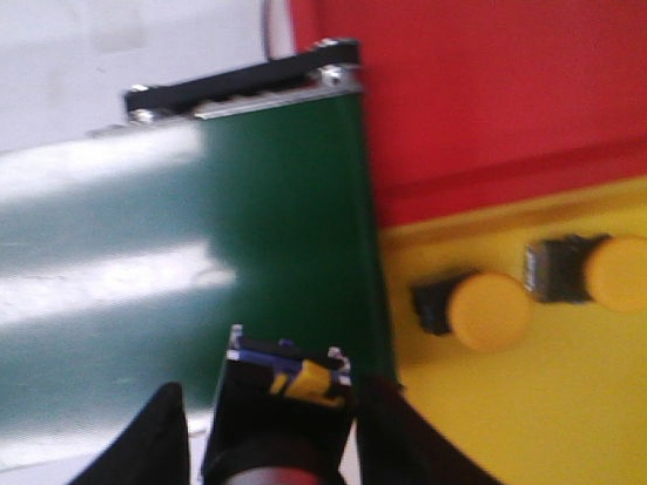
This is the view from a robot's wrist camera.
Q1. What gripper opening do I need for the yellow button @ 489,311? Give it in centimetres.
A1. 3.9 centimetres

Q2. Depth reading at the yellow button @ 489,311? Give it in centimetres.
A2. 27.0 centimetres

